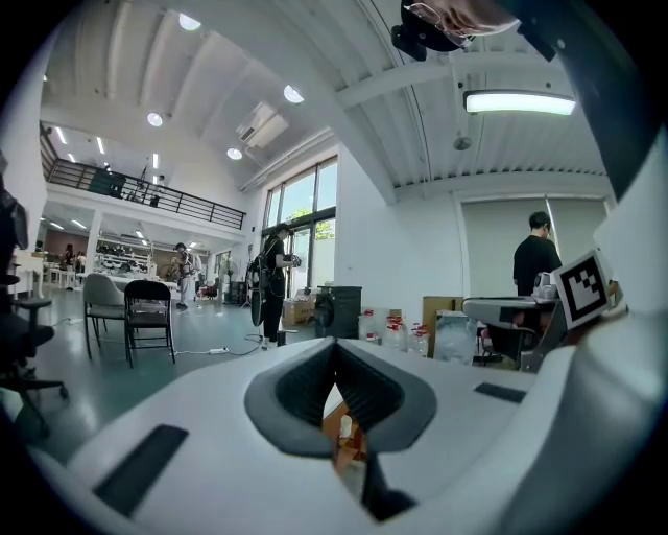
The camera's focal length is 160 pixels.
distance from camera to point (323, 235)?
3.98 m
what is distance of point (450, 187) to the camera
2.11 m
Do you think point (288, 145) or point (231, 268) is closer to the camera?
point (288, 145)
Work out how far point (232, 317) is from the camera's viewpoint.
3.01 m
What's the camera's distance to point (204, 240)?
5.12 m
